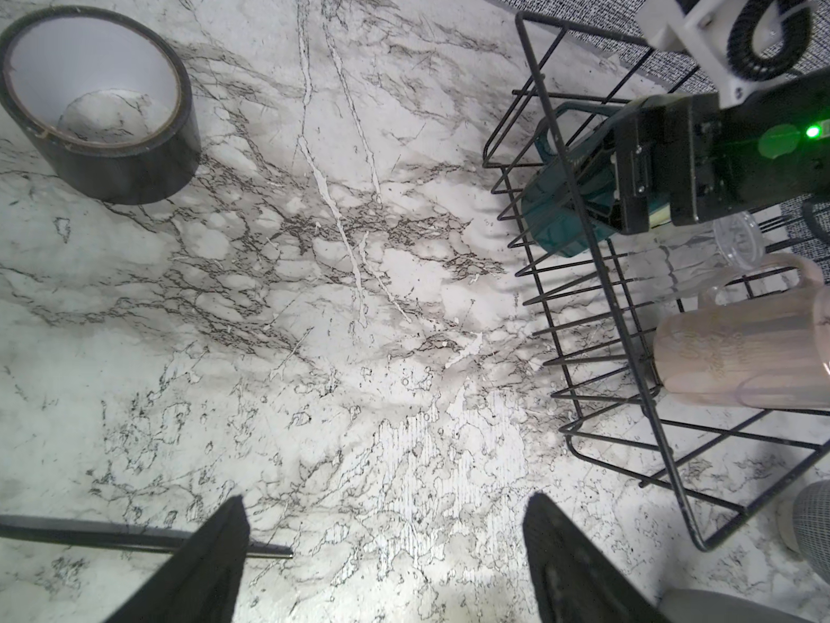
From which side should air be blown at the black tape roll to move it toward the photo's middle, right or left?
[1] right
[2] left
2
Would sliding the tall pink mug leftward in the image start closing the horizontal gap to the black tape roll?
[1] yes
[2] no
1
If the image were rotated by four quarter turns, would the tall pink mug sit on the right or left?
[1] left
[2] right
2
